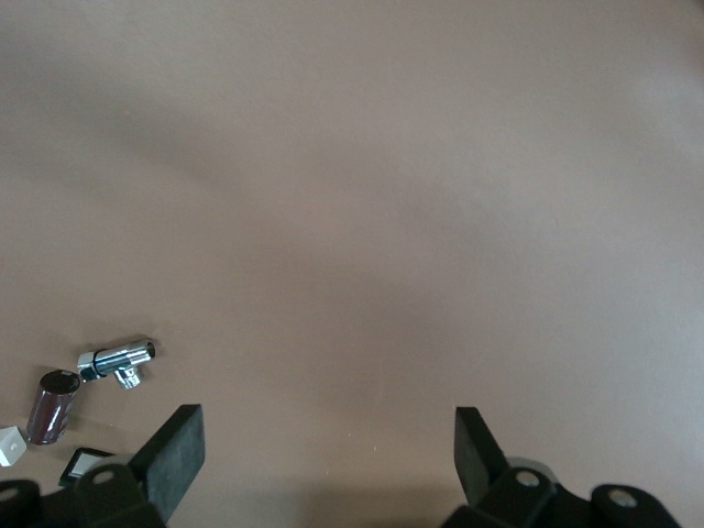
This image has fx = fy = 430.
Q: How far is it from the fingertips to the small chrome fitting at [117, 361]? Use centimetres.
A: Roughly 27 cm.
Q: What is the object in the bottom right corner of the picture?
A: It is a black gripper finger with visible screws or bolts.
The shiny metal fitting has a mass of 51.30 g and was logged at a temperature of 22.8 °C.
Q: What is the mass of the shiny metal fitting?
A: 51.30 g
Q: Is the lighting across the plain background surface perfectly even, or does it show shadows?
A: It's uneven, with soft shadows.
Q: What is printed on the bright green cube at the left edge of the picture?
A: The cube is white, not green.
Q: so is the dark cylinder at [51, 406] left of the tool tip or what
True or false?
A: True.
